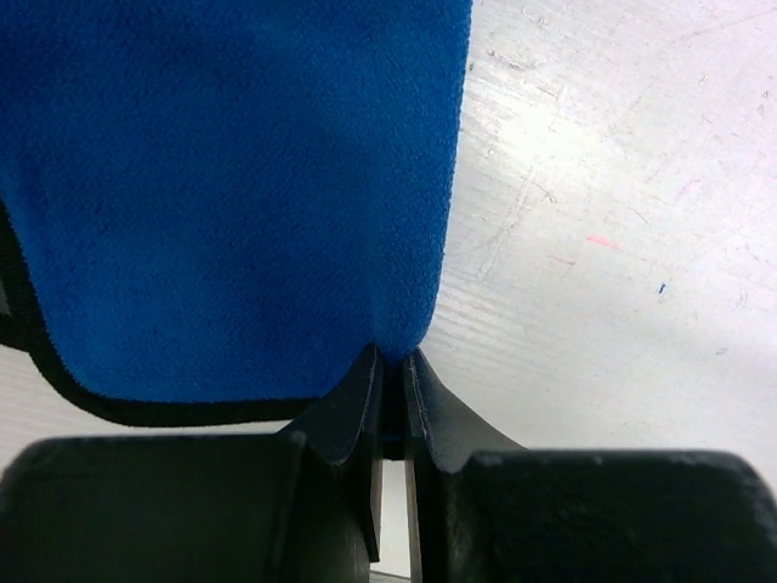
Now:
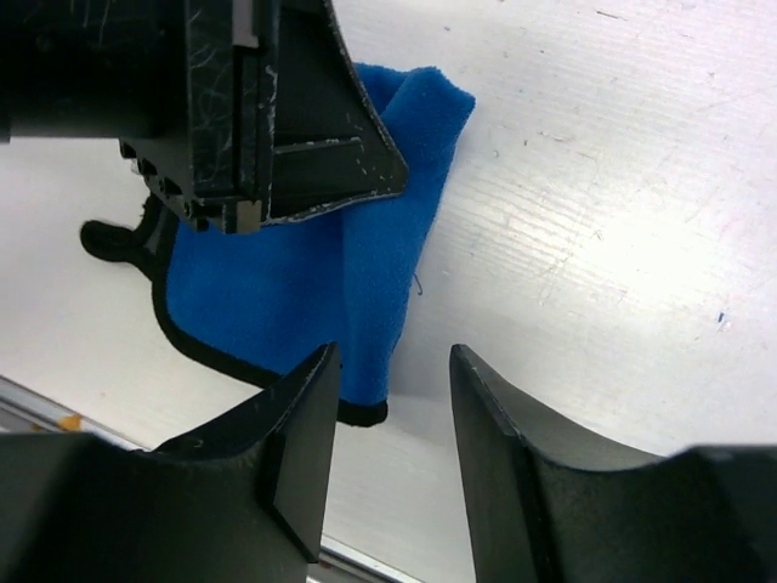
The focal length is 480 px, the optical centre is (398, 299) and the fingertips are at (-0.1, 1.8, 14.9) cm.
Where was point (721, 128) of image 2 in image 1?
[701, 64]
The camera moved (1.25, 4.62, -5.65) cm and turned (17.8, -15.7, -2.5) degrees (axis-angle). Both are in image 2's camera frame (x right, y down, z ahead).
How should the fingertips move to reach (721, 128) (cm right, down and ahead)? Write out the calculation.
Same point in image 1: (701, 64)
Lens distortion: small
Without the rotation = (701, 64) rotated by (-17.8, 15.7, 2.5) degrees = (889, 214)
Shift in x = 889 - 721 = 168 px
Pixels from centre = 889 - 398 = 491 px
Depth = (focal length · move right - pixels from centre · move ahead) / shift = (480 · 1.25 - 491 · (-5.65)) / 168 = (600 - (-2774.15)) / 168 = 3374.15 / 168 = 20.1 cm
Right of the camera ≈ 13.8 cm
Down from the camera ≈ -7.3 cm
From the fingertips = (right, down, depth) - fingertips = (13.8, -7.3, 20.1) - (-0.1, 1.8, 14.9) = (13.9, -9.1, 5.2) cm
Between the fingers? no
